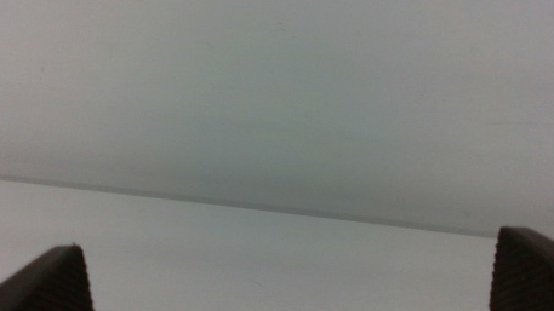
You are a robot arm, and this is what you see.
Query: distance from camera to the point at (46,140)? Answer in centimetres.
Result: 62.7
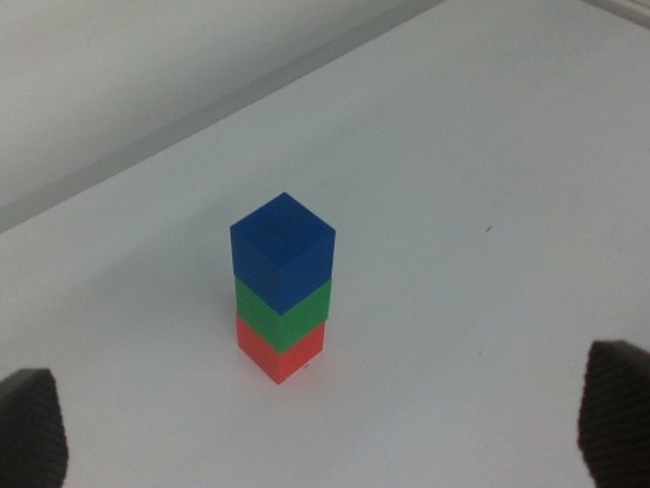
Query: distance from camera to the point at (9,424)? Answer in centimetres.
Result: 9.8
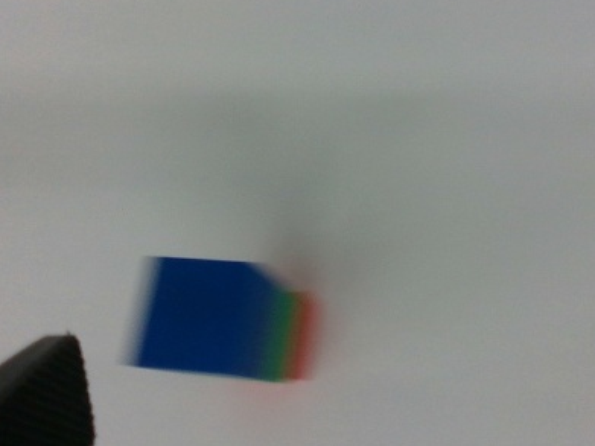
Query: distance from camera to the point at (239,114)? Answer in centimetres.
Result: 50.0
